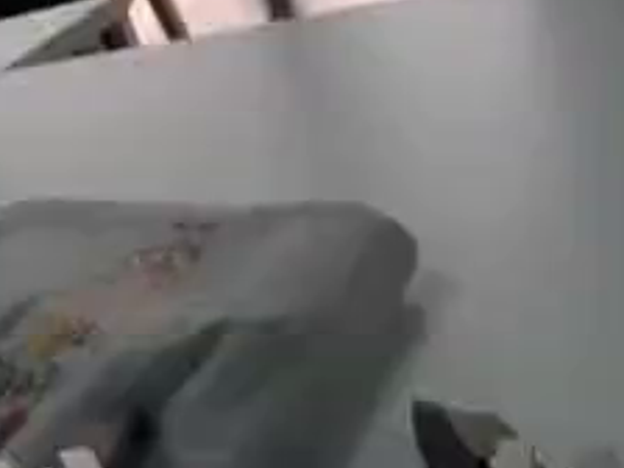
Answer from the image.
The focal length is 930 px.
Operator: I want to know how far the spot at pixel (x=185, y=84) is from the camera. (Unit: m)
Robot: Somewhere near 0.559 m.
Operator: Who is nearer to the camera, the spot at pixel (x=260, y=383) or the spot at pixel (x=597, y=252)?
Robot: It looks like the spot at pixel (x=260, y=383) is nearer.
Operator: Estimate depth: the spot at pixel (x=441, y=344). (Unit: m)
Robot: Maybe 0.262 m.
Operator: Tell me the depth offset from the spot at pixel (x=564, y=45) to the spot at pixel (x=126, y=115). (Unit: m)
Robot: 0.111 m behind.
